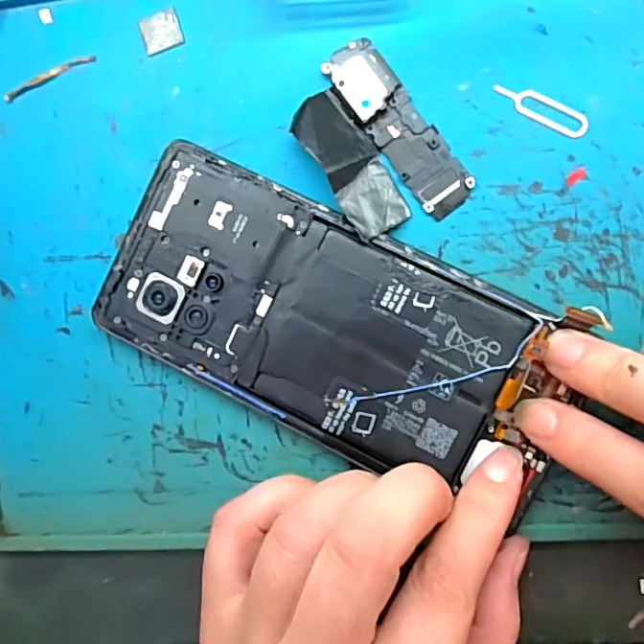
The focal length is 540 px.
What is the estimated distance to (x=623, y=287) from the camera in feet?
0.584

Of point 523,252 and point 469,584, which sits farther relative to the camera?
point 523,252

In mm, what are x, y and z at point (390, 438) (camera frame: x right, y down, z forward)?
(23, 39, 181)

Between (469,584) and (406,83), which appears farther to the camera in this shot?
(406,83)

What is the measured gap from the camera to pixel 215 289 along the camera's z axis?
190 millimetres

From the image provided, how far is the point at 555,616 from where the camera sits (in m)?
0.184

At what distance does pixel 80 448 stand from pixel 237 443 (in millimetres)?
63

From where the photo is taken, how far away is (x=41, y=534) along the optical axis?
0.687 ft

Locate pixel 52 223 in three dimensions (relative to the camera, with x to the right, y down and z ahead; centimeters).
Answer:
(-10.3, -3.7, 20.5)

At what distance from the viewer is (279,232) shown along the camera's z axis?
0.185 metres

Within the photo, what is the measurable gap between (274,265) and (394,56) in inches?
3.29

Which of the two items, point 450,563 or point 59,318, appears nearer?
point 450,563

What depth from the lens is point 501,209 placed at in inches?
7.21

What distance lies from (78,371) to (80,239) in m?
0.050

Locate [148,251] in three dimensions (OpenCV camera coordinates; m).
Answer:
(-0.062, -0.025, 0.192)

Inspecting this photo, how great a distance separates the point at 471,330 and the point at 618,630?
0.370 ft

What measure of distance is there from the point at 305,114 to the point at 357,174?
0.028 metres

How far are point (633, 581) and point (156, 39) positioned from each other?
9.93 inches

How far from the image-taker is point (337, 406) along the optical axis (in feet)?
0.603

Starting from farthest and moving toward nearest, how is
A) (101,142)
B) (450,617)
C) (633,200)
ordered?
(101,142) > (633,200) > (450,617)

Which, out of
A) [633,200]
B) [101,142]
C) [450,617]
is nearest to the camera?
[450,617]

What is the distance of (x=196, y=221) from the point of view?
0.620 feet

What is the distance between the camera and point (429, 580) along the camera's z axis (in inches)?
6.00
